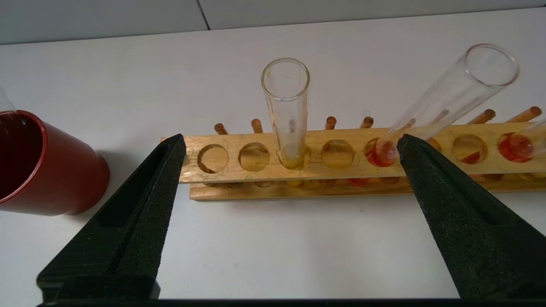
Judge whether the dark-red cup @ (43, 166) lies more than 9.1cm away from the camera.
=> yes
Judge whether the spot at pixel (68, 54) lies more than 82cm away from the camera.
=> no
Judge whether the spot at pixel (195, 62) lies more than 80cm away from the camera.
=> no
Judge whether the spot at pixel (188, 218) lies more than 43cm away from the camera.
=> no
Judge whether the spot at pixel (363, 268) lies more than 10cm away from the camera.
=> yes
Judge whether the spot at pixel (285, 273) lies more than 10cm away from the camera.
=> yes
